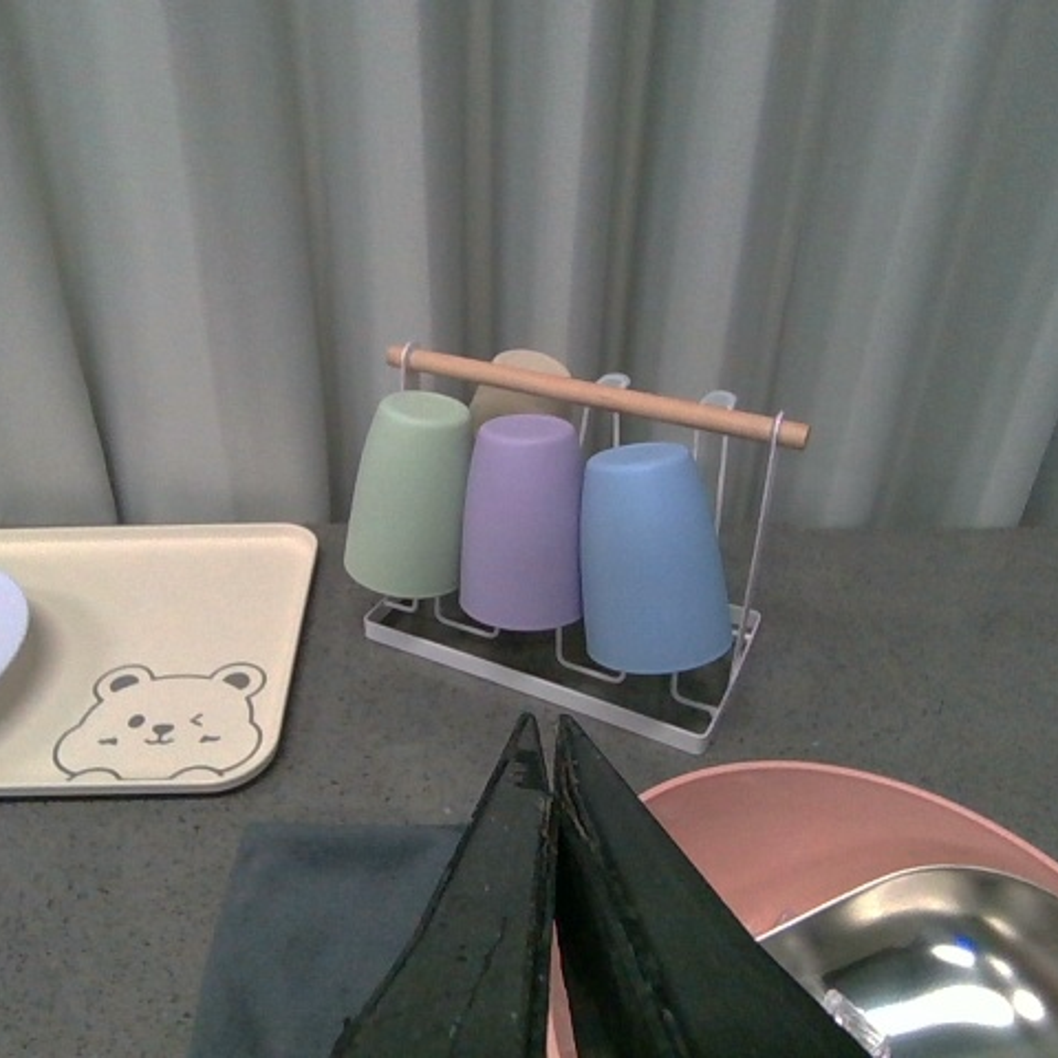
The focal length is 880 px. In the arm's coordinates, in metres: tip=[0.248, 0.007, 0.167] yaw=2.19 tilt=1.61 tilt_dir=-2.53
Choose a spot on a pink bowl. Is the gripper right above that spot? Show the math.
Pink bowl: pixel (785, 836)
Where the gripper would land: below the image
Offset right in the image ≈ 0.118 m
Offset up in the image ≈ 0.171 m
Image right, in the arm's axes = (cos(yaw), sin(yaw)) = (cos(2.19), sin(2.19)) = (-0.580, 0.814)
Image up, in the arm's axes = (-sin(yaw), cos(yaw)) = (-0.814, -0.580)
Move = offset right · image right + offset up · image up = 0.118 · (-0.580, 0.814) + 0.171 · (-0.814, -0.580) = (-0.208, -0.003) m
Target = tip + move = (0.248, 0.007) + (-0.208, -0.003) = (0.040, 0.004) m
Length of the move = √((-0.208)² + (-0.003)²) = 0.208 m
Lined up (within 0.02 m)? 0.208 ≥ 0.02, so no
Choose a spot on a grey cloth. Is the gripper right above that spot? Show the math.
Grey cloth: pixel (325, 902)
Where the gripper would land: below the image
Offset right in the image ≈ -0.072 m
Offset up in the image ≈ 0.194 m
Image right, in the arm's axes = (cos(yaw), sin(yaw)) = (cos(2.19), sin(2.19)) = (-0.580, 0.814)
Image up, in the arm's axes = (-sin(yaw), cos(yaw)) = (-0.814, -0.580)
Move = offset right · image right + offset up · image up = -0.072 · (-0.580, 0.814) + 0.194 · (-0.814, -0.580) = (-0.116, -0.171) m
Target = tip + move = (0.248, 0.007) + (-0.116, -0.171) = (0.132, -0.164) m
Length of the move = √((-0.116)² + (-0.171)²) = 0.207 m
Lined up (within 0.02 m)? 0.207 ≥ 0.02, so no
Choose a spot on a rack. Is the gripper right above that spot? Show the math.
Rack: pixel (677, 710)
Where the gripper would land: below the image
Offset right in the image ≈ 0.115 m
Offset up in the image ≈ 0.322 m
Image right, in the arm's axes = (cos(yaw), sin(yaw)) = (cos(2.19), sin(2.19)) = (-0.580, 0.814)
Image up, in the arm's axes = (-sin(yaw), cos(yaw)) = (-0.814, -0.580)
Move = offset right · image right + offset up · image up = 0.115 · (-0.580, 0.814) + 0.322 · (-0.814, -0.580) = (-0.329, -0.093) m
Target = tip + move = (0.248, 0.007) + (-0.329, -0.093) = (-0.081, -0.086) m
Length of the move = √((-0.329)² + (-0.093)²) = 0.342 m
Lined up (within 0.02 m)? 0.342 ≥ 0.02, so no
